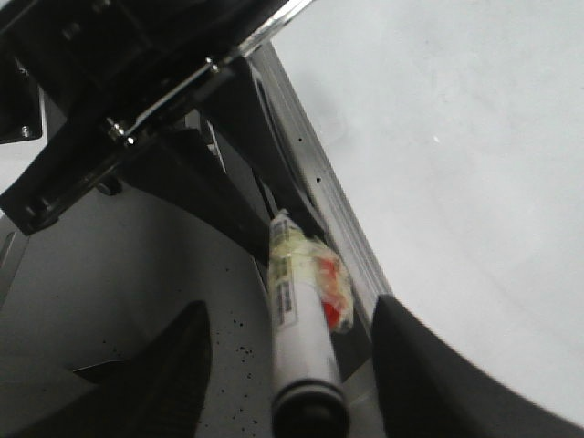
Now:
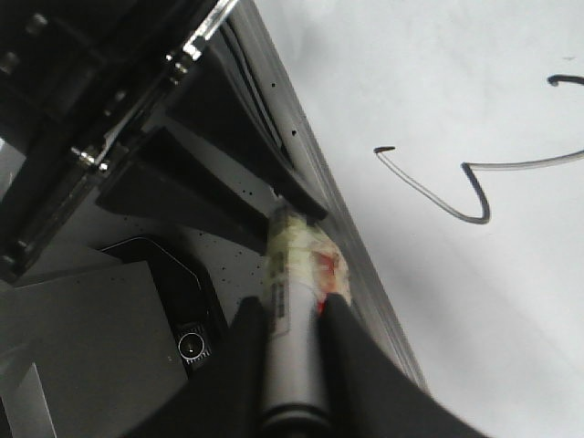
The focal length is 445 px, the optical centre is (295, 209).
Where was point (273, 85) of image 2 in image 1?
[300, 139]
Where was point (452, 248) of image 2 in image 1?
[488, 278]
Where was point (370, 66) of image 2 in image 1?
[396, 114]
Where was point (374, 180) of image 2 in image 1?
[400, 217]
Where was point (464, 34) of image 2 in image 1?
[485, 78]
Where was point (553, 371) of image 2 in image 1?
out of view
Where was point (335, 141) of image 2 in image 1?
[360, 185]
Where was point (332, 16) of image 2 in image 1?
[360, 79]
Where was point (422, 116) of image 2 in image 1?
[449, 151]
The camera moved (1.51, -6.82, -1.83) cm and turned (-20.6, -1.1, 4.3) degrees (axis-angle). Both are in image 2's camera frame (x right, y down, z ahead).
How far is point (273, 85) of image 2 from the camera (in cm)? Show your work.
Match in image 1: (300, 139)
Lens distortion: small
Without the rotation = (300, 139) rotated by (20.6, 1.1, -4.3) degrees = (297, -44)
Disparity in y = -44 − 85 = -129 px
Pixels from centre = -44 − 209 = -253 px
Depth = (focal length × move down − pixels from centre × move ahead) ÷ disparity = (445 × (-6.82) − (-253) × (-1.83)) ÷ (-129) = (-3034.9 − 462.99) ÷ (-129) = -3497.89 ÷ (-129) = 27.1 cm
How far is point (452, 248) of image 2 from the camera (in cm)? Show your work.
Match in image 1: (488, 278)
Lens distortion: small
Without the rotation = (488, 278) rotated by (20.6, 1.1, -4.3) degrees = (500, 101)
Disparity in y = 101 − 248 = -147 px
Pixels from centre = 101 − 209 = -108 px
Depth = (focal length × move down − pixels from centre × move ahead) ÷ disparity = (445 × (-6.82) − (-108) × (-1.83)) ÷ (-147) = (-3034.9 − 197.64) ÷ (-147) = -3232.54 ÷ (-147) = 22.0 cm
